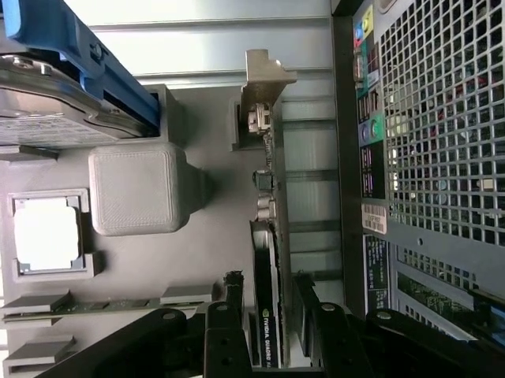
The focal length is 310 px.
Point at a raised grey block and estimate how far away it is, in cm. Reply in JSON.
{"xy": [135, 190], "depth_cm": 9.5}
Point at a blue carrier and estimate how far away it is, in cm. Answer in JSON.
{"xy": [75, 47], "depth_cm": 9.2}
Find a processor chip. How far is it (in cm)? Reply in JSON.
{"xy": [47, 235], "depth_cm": 21.8}
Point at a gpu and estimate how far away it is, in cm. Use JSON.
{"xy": [266, 205], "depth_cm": 17.0}
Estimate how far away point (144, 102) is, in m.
0.170
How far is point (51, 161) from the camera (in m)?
0.230
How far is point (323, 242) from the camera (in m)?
0.244
